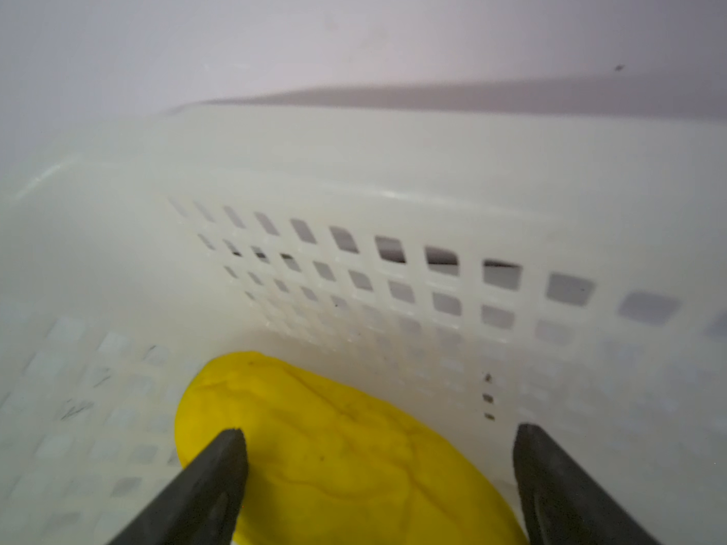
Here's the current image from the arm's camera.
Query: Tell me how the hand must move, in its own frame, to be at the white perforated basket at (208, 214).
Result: In gripper coordinates, the offset from the fingertips to the white perforated basket at (208, 214) is 4.0 centimetres to the left, 5.6 centimetres up and 1.8 centimetres forward.
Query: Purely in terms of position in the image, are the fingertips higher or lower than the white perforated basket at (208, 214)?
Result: In the image, the fingertips appear lower than the white perforated basket at (208, 214).
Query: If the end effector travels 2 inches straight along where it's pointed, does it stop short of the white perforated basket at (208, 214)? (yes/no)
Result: no
